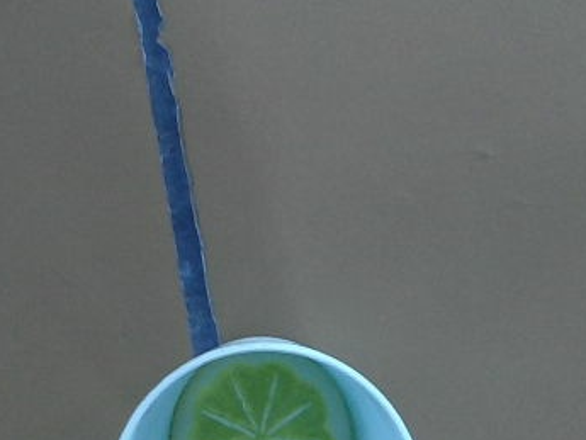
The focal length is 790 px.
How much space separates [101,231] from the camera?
0.274 meters

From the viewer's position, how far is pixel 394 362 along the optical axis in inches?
10.97

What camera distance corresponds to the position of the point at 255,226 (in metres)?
0.276

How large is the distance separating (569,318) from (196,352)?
13.0 cm

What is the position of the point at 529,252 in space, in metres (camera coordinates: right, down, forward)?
(0.082, 0.011, 0.281)

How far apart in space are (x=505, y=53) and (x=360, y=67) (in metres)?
0.051

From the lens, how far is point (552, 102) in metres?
0.281

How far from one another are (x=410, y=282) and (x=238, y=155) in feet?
0.245

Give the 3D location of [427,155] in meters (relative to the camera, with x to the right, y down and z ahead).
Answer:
(0.047, -0.023, 0.279)

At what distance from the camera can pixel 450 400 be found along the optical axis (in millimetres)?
280

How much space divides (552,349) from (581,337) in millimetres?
11

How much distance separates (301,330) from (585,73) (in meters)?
0.134

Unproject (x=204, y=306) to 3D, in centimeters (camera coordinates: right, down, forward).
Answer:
(-3.1, 3.0, 27.5)

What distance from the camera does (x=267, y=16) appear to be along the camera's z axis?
10.88 inches

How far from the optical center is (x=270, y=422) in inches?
10.57

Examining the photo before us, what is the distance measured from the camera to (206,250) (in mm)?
275

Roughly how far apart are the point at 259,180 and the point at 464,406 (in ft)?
0.346

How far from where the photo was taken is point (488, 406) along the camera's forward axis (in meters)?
0.280
